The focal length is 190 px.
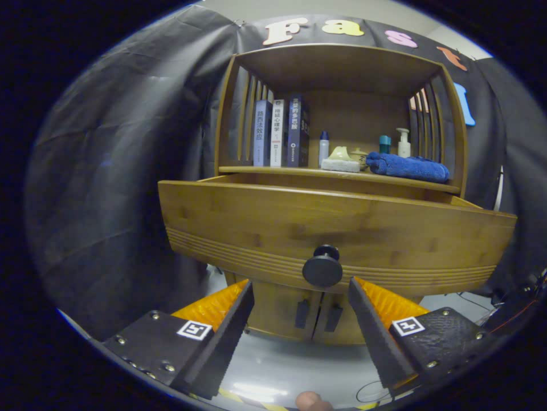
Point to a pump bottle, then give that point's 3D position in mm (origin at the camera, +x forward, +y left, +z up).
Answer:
[404,142], at (465, -415, 243)

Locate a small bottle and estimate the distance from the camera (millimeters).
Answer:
(323, 147), 560 millimeters

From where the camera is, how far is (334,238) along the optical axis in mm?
181

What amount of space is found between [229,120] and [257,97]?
20.4cm

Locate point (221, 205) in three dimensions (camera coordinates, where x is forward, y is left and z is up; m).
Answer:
(0.224, 0.064, 0.000)

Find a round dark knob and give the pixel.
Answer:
(323,267)

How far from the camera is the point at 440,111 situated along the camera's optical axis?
0.888ft

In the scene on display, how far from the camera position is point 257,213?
207 mm

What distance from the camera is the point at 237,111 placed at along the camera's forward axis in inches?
20.28

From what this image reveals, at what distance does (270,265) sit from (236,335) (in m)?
0.140

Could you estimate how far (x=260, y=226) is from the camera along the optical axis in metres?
0.210

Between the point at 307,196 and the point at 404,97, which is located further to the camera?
the point at 404,97

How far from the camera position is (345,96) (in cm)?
57.3

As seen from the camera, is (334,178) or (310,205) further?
(334,178)

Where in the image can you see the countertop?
(285, 170)

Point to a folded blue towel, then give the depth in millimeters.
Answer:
[407,166], 307 millimeters

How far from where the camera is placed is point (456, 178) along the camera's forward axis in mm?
244

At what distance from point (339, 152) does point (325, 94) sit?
472 mm

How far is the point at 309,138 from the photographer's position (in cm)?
65.8

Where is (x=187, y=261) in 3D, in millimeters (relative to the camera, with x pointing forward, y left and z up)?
(752, 401, -279)

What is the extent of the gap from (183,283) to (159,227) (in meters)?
0.316

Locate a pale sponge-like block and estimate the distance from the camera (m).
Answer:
(340, 162), 0.321 m

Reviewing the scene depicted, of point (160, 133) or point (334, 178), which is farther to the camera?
point (160, 133)
